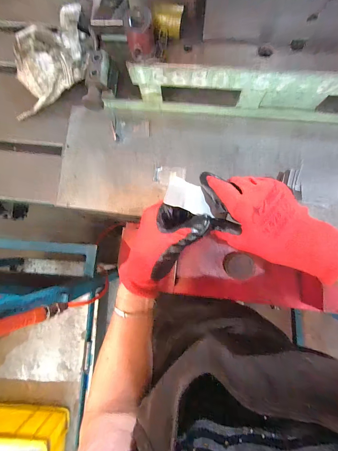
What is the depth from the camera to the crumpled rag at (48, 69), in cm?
48.4
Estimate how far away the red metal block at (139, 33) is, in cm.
32.5
